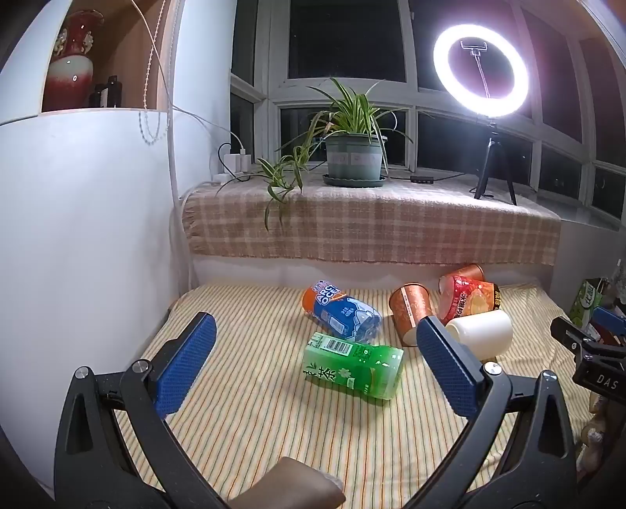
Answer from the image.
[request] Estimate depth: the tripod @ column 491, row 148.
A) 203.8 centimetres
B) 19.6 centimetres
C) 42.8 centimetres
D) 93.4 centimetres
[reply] C)
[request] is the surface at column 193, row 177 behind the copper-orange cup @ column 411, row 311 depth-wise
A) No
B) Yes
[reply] B)
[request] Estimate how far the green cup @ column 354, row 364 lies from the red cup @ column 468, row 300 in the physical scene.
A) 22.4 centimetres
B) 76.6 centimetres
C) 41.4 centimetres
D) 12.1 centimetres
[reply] A)
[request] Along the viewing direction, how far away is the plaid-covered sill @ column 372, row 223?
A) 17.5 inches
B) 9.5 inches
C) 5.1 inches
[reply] A)
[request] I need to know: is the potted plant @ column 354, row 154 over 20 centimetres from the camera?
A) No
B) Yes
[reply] B)
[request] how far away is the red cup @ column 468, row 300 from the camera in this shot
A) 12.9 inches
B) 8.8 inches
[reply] A)
